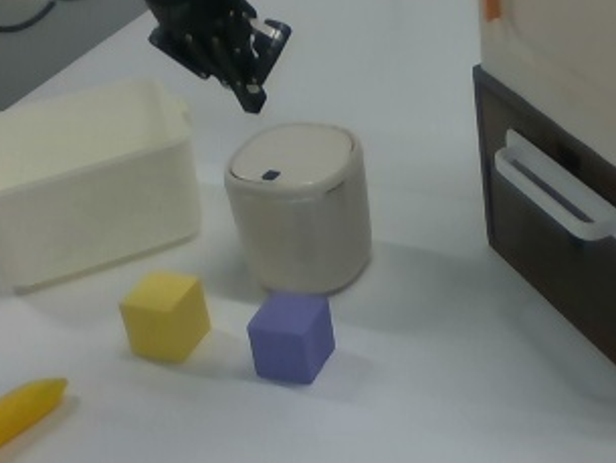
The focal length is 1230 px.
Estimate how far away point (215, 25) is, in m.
0.965
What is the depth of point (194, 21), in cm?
93.2
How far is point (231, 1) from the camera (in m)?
0.938
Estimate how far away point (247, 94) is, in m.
1.033
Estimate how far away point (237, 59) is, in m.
0.994
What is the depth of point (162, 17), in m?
0.937
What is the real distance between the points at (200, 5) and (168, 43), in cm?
9.5
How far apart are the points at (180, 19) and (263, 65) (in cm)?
8.5
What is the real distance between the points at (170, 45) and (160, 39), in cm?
0.9
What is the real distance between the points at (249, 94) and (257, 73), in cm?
4.1
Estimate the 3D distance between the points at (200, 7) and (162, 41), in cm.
9.6
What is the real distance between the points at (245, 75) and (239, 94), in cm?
2.9
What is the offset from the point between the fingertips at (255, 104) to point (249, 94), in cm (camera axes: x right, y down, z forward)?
-0.3, -0.6, -2.4
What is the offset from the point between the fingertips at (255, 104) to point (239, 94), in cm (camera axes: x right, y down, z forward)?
-1.2, -0.6, -2.3
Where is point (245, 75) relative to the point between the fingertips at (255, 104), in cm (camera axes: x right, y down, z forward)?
-0.4, -1.8, -4.9
